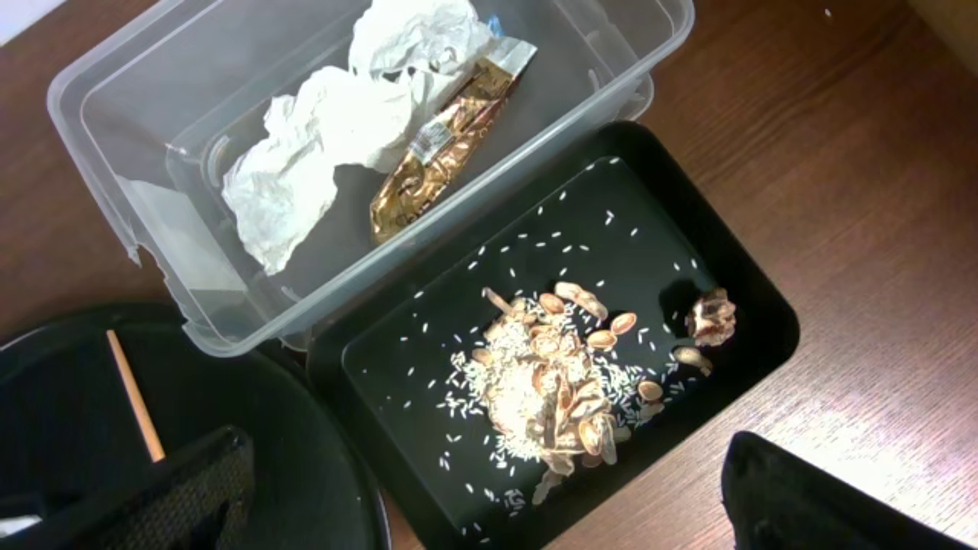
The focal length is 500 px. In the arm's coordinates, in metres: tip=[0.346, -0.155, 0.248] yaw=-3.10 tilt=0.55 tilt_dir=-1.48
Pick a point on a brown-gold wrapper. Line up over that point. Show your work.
Brown-gold wrapper: pixel (436, 145)
Going straight down, the gripper lands at: (497, 366)
Offset right in the image ≈ -0.042 m
Offset up in the image ≈ 0.150 m
Image right, in the arm's axes = (cos(yaw), sin(yaw)) = (cos(-3.10), sin(-3.10)) = (-0.999, -0.042)
Image up, in the arm's axes = (-sin(yaw), cos(yaw)) = (0.042, -0.999)
Move = offset right × image right + offset up × image up = -0.042 × (-0.999, -0.042) + 0.150 × (0.042, -0.999) = (0.048, -0.148) m
New position = tip + move = (0.346, -0.155) + (0.048, -0.148) = (0.394, -0.303) m
Distance to move = √(0.048² + (-0.148)²) = 0.156 m
Lined up already (within 0.02 m)? 0.156 ≥ 0.02, so no
